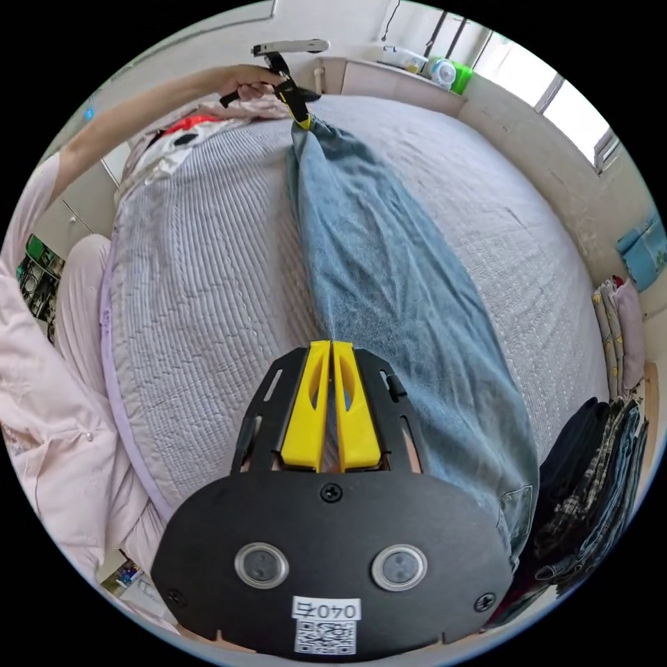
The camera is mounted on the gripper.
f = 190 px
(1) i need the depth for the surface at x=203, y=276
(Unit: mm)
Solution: 171 millimeters
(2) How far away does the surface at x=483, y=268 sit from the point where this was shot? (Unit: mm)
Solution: 221 millimeters
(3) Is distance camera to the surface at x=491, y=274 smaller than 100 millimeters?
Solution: No
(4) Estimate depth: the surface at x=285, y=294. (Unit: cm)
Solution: 17.7 centimeters
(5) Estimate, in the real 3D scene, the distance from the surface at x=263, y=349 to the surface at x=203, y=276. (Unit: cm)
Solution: 10.5 centimeters
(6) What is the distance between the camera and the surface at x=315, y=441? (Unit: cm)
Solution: 6.4 centimeters
